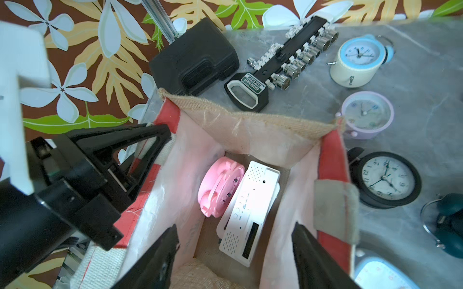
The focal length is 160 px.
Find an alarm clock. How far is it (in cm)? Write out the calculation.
Location: (362, 54)
Endpoints: (344, 42), (374, 73)
Size in pixels = √((374 − 344)² + (73 − 42)²) = 43 px
Real size ≈ 8.4 cm
Depth = focal length × real size / size in pixels = 160 × 8.4 / 43 = 31.3 cm
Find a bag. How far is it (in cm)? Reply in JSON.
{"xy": [320, 166], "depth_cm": 14.1}
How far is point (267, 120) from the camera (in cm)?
15.3
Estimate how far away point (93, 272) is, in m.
0.160
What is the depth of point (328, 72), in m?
0.390
